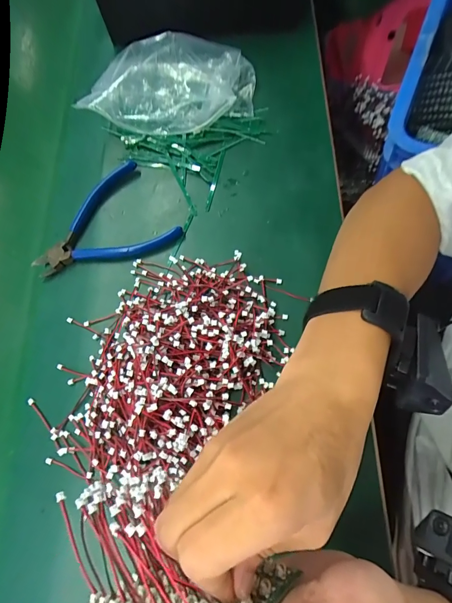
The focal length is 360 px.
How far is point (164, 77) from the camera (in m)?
0.352
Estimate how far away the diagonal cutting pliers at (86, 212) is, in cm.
36.2
